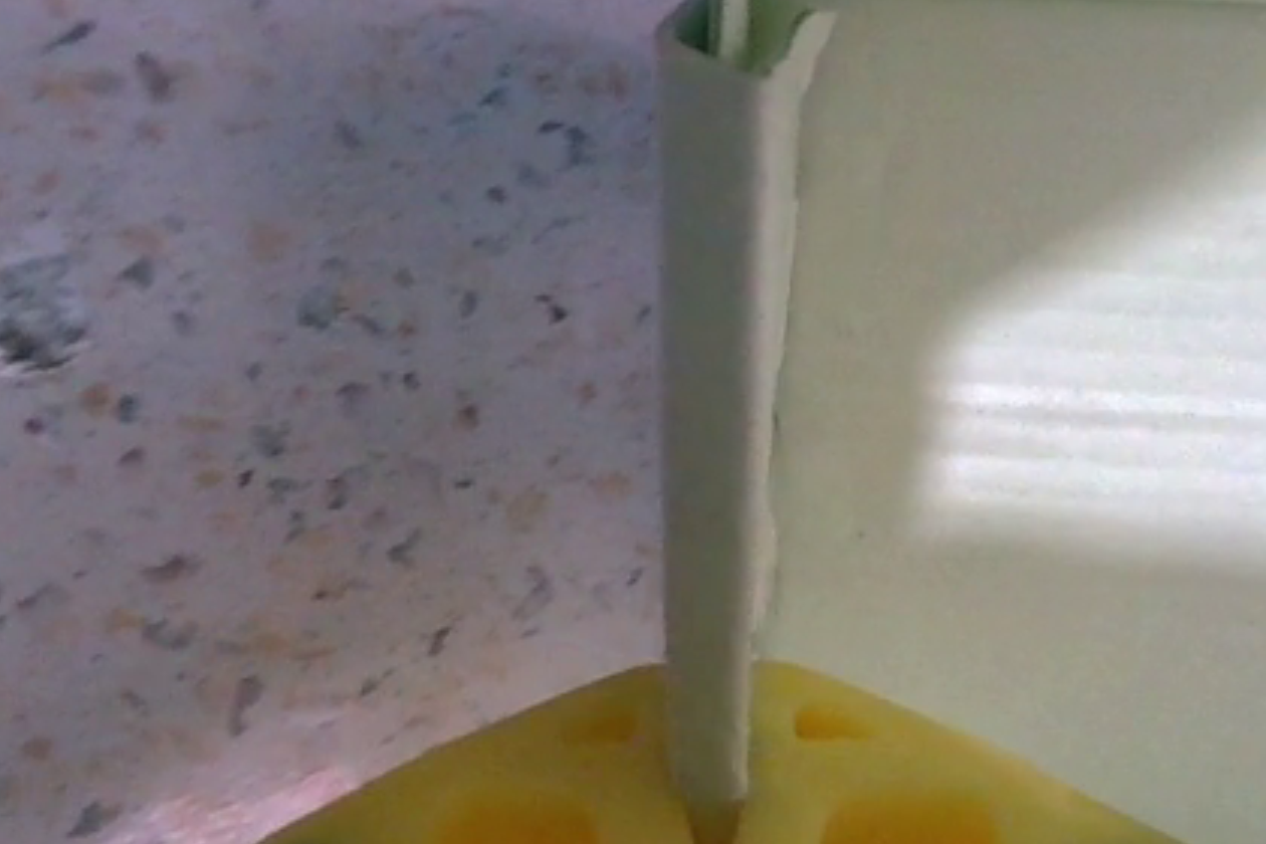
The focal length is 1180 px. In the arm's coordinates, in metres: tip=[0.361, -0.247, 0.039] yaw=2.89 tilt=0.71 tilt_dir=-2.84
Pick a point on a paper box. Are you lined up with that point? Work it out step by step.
Paper box: pixel (1243, 366)
Where the gripper would land if it went straight down: (555, 624)
Gap right in the image ≈ 0.062 m
Gap up in the image ≈ 0.023 m
Image right, in the arm's axes = (cos(yaw), sin(yaw)) = (cos(2.89), sin(2.89)) = (-0.969, 0.249)
Image up, in the arm's axes = (-sin(yaw), cos(yaw)) = (-0.249, -0.969)
Move = gap right * image right + gap up * image up = 0.062 * (-0.969, 0.249) + 0.023 * (-0.249, -0.969) = (-0.066, -0.007) m
Target = tip + move = (0.361, -0.247) + (-0.066, -0.007) = (0.295, -0.254) m
Distance to move = sqrt((-0.066)^2 + (-0.007)^2) = 0.066 m
Lined up (within 0.02 m)? 0.066 >= 0.02, so no
